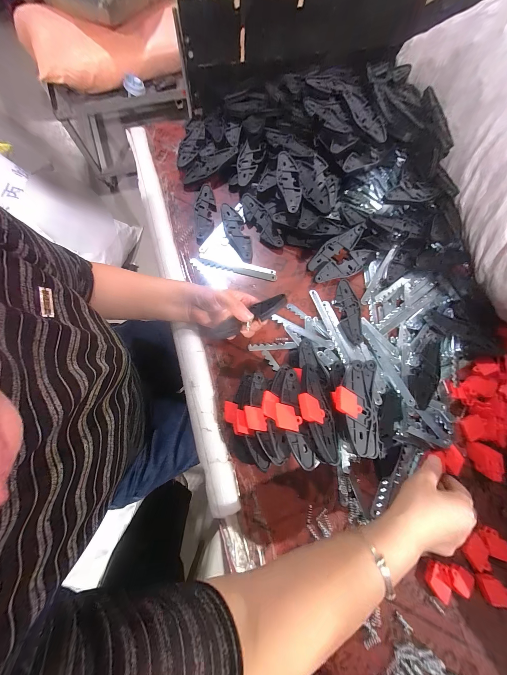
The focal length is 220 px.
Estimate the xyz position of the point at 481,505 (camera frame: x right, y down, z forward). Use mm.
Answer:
(349, 257, 342)

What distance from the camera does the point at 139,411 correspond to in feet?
1.396

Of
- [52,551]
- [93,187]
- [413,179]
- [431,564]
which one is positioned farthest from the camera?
[93,187]

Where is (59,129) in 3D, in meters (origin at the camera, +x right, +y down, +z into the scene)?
(-1.267, -1.362, 1.462)

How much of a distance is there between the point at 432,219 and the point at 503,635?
2.045 ft

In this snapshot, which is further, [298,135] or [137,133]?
[137,133]

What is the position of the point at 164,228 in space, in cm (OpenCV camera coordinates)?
(-17.2, -21.2, 43.2)

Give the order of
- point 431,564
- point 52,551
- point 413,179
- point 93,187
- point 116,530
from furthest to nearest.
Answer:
point 93,187
point 116,530
point 413,179
point 431,564
point 52,551

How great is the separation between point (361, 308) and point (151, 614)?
452mm

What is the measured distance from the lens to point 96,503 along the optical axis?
0.207 m

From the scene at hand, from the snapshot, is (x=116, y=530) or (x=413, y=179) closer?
(x=413, y=179)

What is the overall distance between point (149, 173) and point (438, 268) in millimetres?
601

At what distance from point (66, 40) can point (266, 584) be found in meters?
1.717

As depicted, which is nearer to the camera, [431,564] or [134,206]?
[431,564]

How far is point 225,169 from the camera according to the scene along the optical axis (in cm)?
45.2

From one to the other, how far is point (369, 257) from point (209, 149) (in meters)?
0.396

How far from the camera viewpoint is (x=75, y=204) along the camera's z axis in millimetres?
1053

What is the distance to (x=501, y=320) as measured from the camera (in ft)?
1.240

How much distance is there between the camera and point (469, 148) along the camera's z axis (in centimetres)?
39.2

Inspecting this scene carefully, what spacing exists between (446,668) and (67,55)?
1913mm

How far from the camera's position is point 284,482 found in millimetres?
340

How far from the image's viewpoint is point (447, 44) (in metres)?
0.401

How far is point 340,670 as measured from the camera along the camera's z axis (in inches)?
11.06
